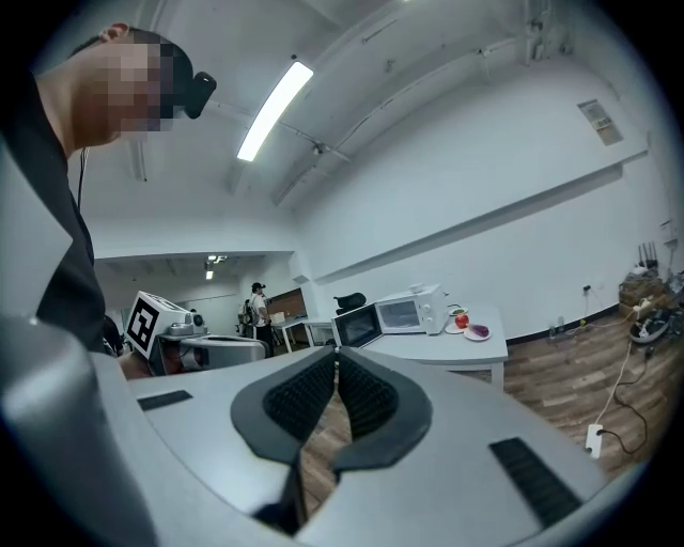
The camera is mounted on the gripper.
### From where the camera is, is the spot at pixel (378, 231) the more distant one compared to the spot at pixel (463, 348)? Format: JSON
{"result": true}

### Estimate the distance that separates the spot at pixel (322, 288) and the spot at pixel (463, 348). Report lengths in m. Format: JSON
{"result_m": 2.83}

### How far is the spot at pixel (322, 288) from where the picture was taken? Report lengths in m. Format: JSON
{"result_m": 3.26}

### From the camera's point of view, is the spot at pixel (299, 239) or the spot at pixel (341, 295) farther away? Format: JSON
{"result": "spot at pixel (299, 239)"}

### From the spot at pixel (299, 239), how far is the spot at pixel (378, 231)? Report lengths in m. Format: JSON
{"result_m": 1.85}

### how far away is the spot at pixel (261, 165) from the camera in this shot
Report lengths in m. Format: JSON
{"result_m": 2.21}

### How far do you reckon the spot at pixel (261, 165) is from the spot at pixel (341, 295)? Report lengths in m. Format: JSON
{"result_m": 2.64}

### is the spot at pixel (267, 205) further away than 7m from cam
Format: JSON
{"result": false}

